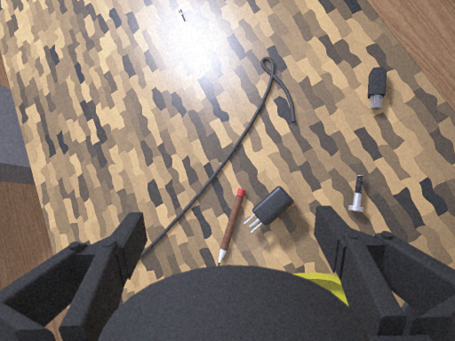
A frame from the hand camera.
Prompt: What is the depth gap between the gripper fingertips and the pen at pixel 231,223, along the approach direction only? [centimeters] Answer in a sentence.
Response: Depth-wise, along the approach, the pen at pixel 231,223 lies in front of the fingers by 15.6 centimeters.

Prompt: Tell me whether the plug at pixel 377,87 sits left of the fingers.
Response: no

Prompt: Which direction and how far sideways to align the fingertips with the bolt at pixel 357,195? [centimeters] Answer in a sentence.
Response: The side-to-side move that centers the gripper on the bolt at pixel 357,195 is 14.1 centimeters to the right.

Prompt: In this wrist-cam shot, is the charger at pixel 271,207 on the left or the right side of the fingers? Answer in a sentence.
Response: From the hand's current position, the charger at pixel 271,207 is to the right.

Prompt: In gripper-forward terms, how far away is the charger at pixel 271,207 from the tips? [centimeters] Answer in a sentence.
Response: Measured along the approach axis, the fingertips are short of the charger at pixel 271,207 by 13.1 centimeters.

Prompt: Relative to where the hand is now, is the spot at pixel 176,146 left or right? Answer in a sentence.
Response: With respect to the fingers, the spot at pixel 176,146 is located on the left.

